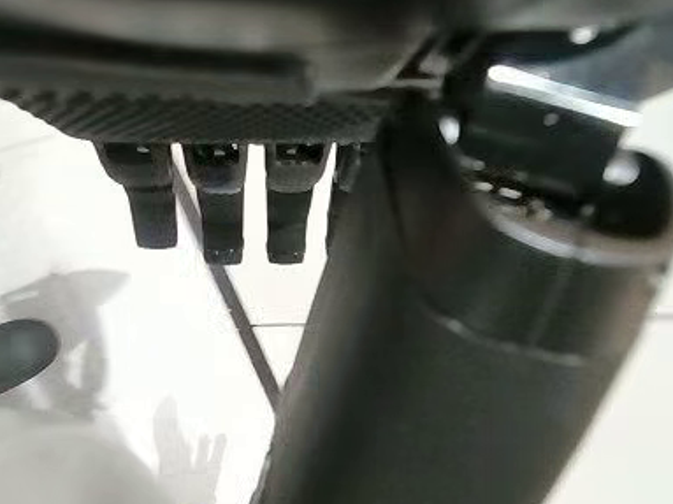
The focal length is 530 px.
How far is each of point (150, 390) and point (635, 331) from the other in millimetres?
770

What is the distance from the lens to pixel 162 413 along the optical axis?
2.470ft

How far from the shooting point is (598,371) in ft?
0.195

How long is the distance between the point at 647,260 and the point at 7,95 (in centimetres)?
7.7

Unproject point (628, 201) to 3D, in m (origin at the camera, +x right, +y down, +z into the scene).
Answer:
(0.031, -0.005, 0.061)

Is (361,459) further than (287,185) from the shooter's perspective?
No

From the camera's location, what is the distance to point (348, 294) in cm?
6.3

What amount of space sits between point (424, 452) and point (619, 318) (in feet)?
0.085

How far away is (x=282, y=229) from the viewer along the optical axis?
181 millimetres

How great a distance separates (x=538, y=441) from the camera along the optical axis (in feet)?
0.206

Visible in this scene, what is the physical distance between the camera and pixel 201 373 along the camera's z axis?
0.816 m

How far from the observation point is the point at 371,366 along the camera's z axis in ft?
0.205

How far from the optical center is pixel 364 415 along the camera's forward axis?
6.5cm

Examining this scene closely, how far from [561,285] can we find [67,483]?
12.4 centimetres

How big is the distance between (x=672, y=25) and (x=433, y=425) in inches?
1.95

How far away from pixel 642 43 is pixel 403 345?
0.038 metres

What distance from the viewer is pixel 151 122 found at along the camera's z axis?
80mm

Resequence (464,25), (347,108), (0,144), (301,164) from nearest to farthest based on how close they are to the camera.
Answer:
1. (464,25)
2. (347,108)
3. (301,164)
4. (0,144)

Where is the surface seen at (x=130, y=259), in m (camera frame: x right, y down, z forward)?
(-0.296, 0.011, 0.741)

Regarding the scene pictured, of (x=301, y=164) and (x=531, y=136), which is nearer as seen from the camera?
(x=531, y=136)

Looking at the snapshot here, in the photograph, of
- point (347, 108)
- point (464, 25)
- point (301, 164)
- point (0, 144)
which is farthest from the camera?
point (0, 144)

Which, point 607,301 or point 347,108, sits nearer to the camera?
point 607,301

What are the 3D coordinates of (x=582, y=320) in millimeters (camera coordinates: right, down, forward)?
(24, 7, 54)
